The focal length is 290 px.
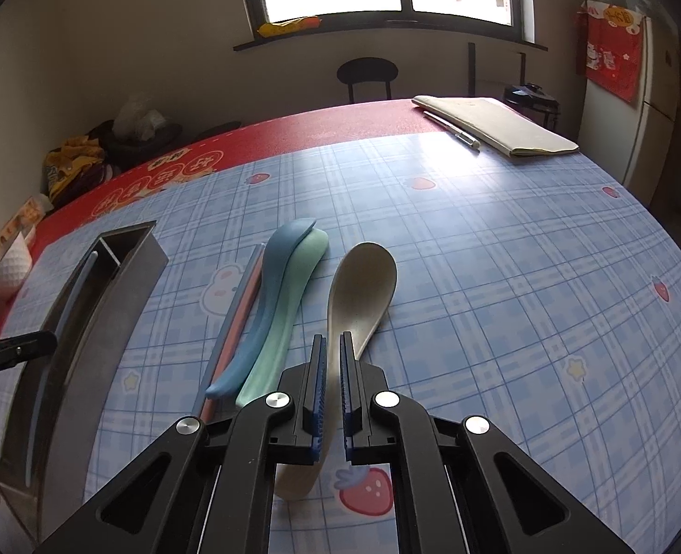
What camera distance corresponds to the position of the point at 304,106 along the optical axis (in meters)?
1.069

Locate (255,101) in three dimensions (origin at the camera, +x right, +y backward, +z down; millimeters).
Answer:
(-355, -1011, -743)

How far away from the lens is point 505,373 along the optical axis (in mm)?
130

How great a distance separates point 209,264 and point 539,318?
0.247 metres

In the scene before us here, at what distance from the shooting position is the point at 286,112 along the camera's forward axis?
107.4cm

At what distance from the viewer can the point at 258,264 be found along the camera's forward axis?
0.669 feet

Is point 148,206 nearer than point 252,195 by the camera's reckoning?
No

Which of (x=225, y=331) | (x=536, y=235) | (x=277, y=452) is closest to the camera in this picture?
(x=277, y=452)

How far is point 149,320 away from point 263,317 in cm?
10.7

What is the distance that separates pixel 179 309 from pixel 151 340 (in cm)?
3.3

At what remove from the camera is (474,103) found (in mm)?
437

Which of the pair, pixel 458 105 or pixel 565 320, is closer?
pixel 565 320

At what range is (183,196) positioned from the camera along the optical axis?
318 mm

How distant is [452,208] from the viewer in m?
0.228

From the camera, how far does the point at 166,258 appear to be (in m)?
0.228

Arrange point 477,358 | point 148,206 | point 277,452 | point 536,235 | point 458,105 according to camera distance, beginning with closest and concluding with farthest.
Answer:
point 277,452, point 477,358, point 536,235, point 148,206, point 458,105

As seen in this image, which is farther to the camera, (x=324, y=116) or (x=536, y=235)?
(x=324, y=116)

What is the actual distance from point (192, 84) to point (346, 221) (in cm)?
118.3

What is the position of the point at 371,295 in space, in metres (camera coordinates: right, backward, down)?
(0.017, -0.161, 0.010)

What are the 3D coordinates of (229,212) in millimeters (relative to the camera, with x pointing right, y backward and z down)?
(-112, -269, -65)

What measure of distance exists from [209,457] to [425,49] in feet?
4.704

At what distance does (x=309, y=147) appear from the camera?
35.3 cm

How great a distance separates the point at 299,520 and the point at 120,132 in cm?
125.6
